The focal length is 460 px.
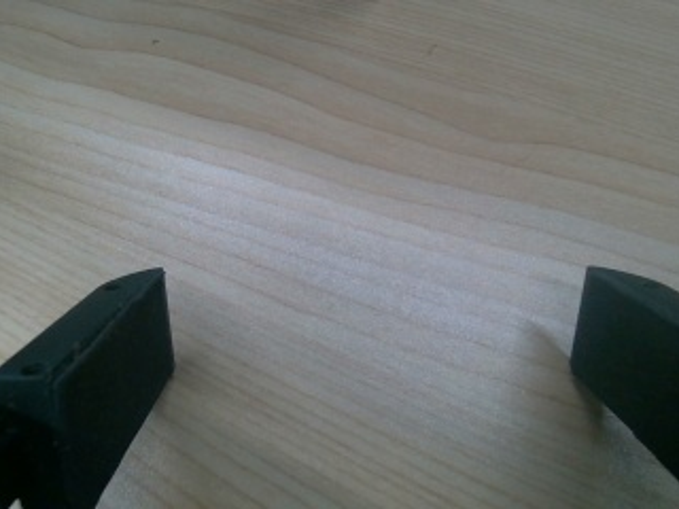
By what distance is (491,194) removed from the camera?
152mm

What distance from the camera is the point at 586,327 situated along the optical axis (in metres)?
0.09

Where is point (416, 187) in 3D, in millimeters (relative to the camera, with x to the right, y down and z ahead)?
(25, -22, 153)

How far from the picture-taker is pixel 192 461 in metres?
0.11

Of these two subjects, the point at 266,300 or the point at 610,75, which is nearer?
the point at 266,300

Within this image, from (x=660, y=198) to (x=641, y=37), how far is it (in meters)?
0.08

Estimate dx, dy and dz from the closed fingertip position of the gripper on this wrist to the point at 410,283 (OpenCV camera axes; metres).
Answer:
(0.015, 0.002, 0.025)

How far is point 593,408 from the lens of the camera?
0.397 feet

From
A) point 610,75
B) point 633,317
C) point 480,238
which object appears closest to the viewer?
point 633,317

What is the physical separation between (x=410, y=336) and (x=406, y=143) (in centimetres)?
7.0

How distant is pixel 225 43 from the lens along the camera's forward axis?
189 mm

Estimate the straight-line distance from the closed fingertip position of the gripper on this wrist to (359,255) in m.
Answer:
0.03

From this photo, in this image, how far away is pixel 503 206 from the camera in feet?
0.49

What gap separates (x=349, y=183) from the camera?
0.15m

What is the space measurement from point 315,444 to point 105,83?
156 mm

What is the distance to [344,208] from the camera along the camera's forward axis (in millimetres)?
149

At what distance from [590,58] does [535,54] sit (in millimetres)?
21

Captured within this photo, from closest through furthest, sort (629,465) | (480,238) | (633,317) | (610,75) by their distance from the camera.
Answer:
(633,317) < (629,465) < (480,238) < (610,75)

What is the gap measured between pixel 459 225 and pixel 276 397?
2.98 inches

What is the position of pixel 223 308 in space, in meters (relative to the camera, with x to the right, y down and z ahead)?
(-0.034, 0.016, 0.134)

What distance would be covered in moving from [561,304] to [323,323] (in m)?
0.07

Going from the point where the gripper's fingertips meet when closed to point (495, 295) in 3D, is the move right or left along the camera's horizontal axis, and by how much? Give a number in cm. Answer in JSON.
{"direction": "right", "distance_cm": 4.0}

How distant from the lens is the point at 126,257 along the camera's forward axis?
0.14 metres

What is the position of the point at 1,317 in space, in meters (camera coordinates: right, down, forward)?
(-0.101, 0.019, 0.134)

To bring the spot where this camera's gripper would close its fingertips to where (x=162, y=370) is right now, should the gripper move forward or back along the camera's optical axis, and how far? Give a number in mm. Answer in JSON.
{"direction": "back", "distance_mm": 22}

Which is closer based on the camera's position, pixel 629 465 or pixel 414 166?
pixel 629 465
